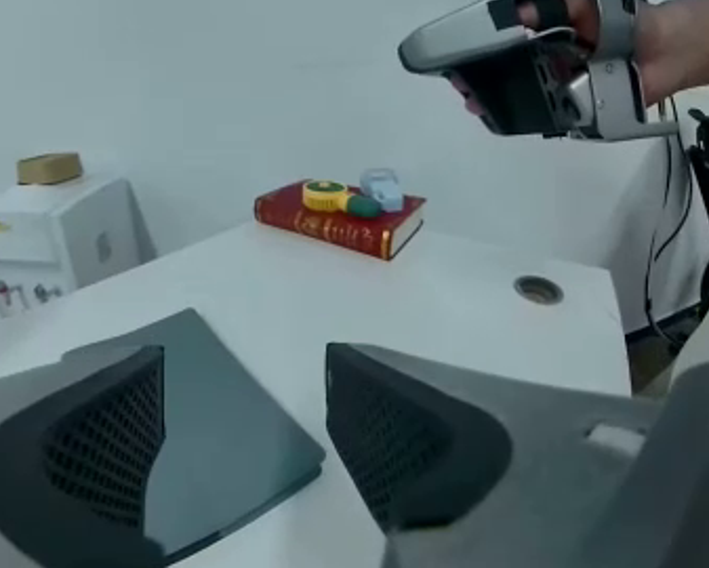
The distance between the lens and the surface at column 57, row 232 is 16.0 in.
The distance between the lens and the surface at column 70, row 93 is 18.8 in.
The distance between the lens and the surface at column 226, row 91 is 23.2 in.
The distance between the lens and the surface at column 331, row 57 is 23.8 in.
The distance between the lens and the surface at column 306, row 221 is 21.6 in.
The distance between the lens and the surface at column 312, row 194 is 21.1 in.
